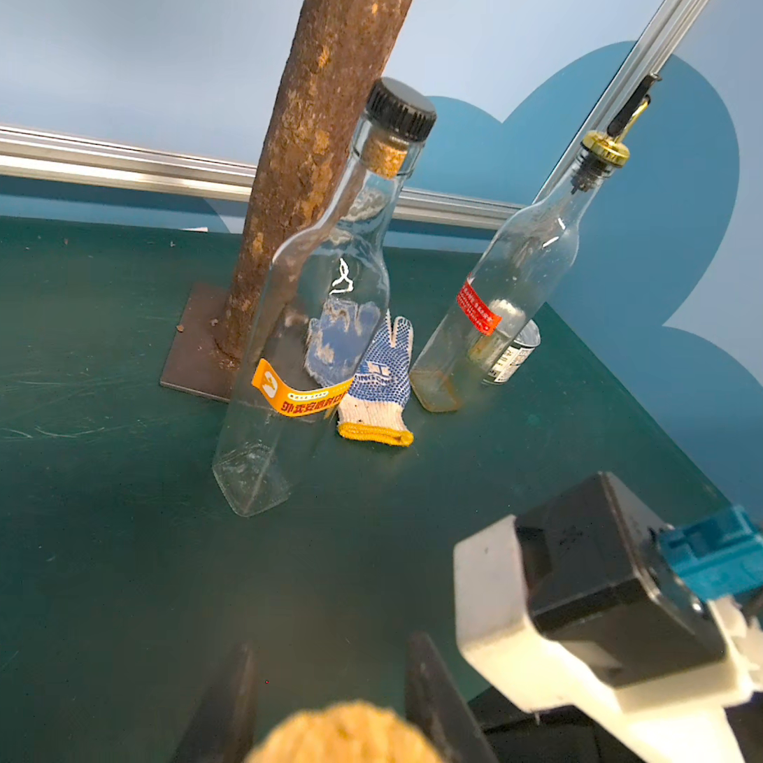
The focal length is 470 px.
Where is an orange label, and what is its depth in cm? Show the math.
Pixel: (296, 403)
Endpoints: (251, 382), (339, 401)
Size in the image = sqrt((339 - 251)^2 + (401 - 382)^2) = 90 px
Physical size ≈ 5.1 cm
Depth = focal length * physical size / size in the image = 470 * 5.1 / 90 = 26.6 cm
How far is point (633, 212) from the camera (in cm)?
67.7
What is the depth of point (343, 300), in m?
0.226
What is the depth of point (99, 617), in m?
0.271
